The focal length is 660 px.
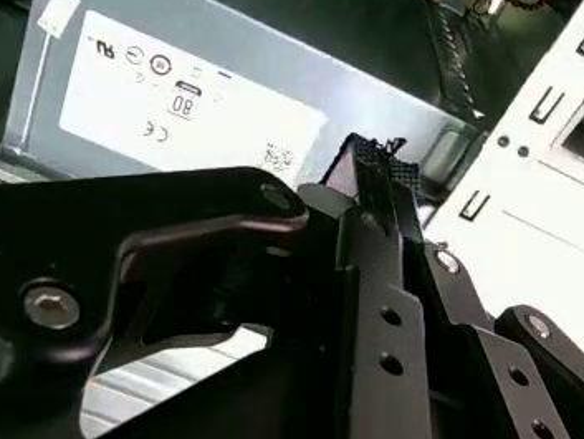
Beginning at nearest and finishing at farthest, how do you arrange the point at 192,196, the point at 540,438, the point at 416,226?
the point at 540,438 < the point at 192,196 < the point at 416,226

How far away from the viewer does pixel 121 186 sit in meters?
0.10

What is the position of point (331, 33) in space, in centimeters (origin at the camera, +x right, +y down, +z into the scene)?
(1.3, -6.0, 21.1)

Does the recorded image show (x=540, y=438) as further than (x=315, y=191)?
No

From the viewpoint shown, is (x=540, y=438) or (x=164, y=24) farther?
(x=164, y=24)

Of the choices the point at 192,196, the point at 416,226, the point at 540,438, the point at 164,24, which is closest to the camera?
the point at 540,438

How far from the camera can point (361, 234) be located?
4.62 inches

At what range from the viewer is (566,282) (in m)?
0.42

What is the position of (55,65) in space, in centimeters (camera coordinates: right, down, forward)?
(-7.3, -4.8, 20.7)

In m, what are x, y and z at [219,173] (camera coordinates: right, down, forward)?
(-0.012, -0.008, 0.113)

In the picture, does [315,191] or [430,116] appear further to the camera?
[430,116]

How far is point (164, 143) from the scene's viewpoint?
217 mm

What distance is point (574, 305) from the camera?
430 millimetres

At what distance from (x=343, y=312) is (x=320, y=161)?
127 mm

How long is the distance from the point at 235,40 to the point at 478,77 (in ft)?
0.32

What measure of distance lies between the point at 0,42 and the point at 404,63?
0.664 feet

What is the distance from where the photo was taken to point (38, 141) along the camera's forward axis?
221mm

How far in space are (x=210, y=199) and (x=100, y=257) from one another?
0.03 m

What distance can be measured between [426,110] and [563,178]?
0.22 metres

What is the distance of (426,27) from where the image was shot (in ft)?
0.90

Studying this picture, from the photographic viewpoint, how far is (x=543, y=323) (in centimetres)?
11.6

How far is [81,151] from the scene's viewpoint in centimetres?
22.1
